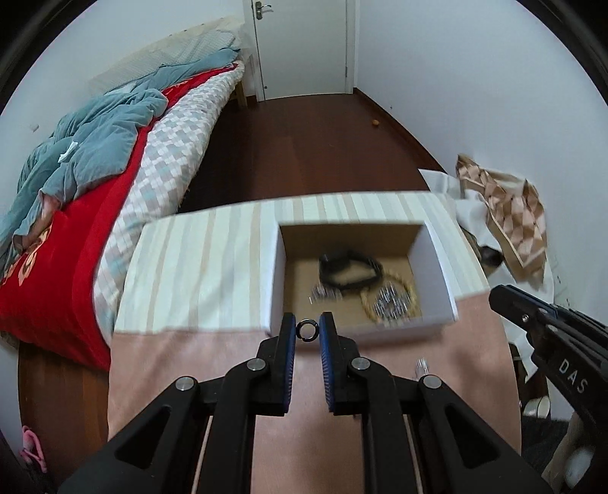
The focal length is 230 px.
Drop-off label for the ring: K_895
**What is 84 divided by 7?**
84 divided by 7 is 12.

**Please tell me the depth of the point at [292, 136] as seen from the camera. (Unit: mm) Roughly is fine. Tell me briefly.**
Looks like 1360 mm.

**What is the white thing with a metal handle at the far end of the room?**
A door.

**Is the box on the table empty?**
No, there are several items in it, including a black band.

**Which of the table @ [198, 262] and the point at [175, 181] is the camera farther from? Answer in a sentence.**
I think the point at [175, 181].

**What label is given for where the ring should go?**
The ring should go to the place labelled K_895.

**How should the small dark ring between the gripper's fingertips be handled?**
Hold it with a gentle, steady grip so it doesn't slip out or bend.

